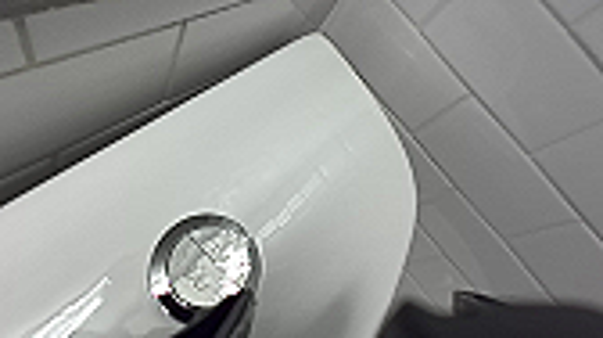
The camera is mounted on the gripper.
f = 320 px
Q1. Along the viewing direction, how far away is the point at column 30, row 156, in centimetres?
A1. 25.6 cm.

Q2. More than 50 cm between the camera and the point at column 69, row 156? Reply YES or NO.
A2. NO.

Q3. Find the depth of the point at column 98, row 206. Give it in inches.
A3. 9.0 in.

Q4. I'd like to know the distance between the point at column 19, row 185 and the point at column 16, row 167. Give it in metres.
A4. 0.027 m.

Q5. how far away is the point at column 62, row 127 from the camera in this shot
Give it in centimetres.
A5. 25.8 cm.

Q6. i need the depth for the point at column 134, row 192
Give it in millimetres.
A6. 243 mm.

